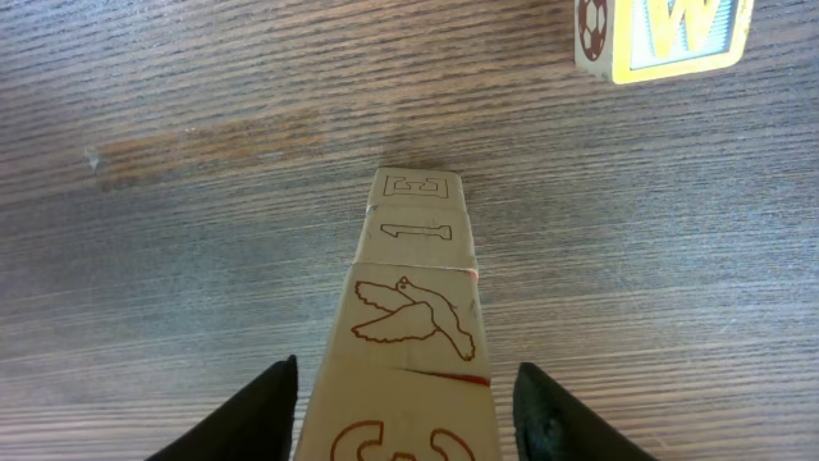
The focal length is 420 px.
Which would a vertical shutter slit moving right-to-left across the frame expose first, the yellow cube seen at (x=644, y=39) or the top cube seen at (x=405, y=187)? the yellow cube
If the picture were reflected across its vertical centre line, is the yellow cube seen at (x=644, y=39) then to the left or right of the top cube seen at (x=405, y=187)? left
